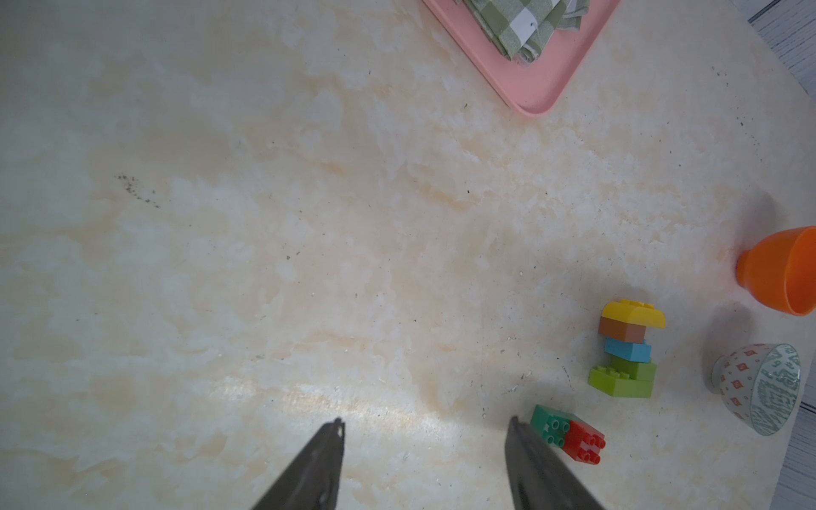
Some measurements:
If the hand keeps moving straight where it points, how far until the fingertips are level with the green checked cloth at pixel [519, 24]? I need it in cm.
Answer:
24.6
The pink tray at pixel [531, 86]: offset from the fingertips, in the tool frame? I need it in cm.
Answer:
10.7 right, 11.2 up, 25.1 forward
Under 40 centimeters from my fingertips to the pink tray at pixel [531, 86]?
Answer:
yep
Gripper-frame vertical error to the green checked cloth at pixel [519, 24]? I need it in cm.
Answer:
15.4 up
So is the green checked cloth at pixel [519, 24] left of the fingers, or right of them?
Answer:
right
